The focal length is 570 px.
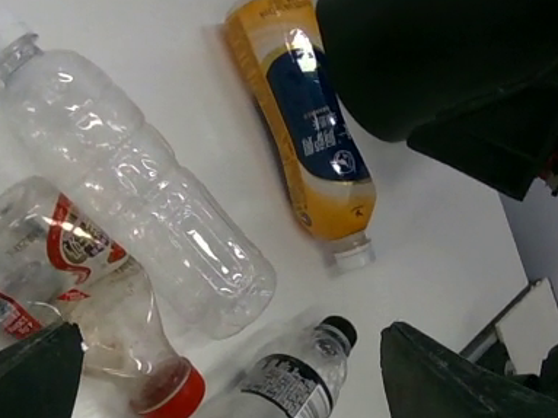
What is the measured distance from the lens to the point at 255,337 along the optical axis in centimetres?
39.5

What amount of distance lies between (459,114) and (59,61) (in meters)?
0.22

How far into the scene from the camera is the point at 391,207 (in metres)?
0.57

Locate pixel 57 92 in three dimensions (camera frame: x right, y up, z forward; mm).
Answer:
(-110, 57, 283)

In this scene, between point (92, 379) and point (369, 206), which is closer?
point (92, 379)

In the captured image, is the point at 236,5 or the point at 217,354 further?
the point at 236,5

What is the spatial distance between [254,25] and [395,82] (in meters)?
0.15

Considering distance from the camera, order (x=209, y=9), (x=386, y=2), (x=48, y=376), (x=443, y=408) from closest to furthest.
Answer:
(x=443, y=408) → (x=48, y=376) → (x=209, y=9) → (x=386, y=2)

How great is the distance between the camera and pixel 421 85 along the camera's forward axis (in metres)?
0.51

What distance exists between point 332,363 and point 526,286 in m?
0.49

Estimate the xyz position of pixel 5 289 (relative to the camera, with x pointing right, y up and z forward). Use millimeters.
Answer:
(-125, -36, 251)

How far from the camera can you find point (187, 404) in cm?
30.1

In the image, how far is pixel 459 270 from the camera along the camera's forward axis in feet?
2.08

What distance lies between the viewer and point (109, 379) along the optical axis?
0.948 feet

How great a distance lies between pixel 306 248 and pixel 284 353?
0.381 ft

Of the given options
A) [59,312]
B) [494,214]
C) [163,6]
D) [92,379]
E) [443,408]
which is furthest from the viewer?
[494,214]

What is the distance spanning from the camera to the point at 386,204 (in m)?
0.56

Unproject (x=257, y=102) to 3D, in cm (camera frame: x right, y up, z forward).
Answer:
(-1.8, 8.3, 46.3)

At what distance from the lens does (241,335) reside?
1.264ft

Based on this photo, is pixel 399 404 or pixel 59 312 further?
pixel 59 312

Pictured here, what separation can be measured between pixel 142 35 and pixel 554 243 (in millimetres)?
626

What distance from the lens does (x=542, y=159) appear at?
1.049 ft

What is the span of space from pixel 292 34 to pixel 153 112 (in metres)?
0.12
